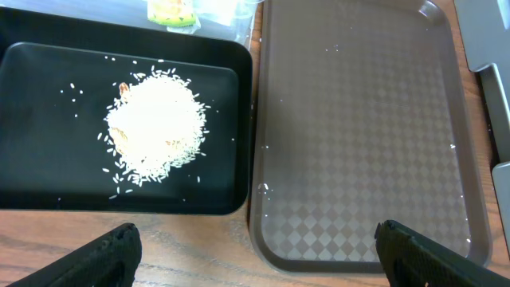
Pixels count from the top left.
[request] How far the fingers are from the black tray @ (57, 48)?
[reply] 32.2 centimetres, roughly.
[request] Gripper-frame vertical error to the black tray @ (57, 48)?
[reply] Move the gripper 4.3 centimetres up.
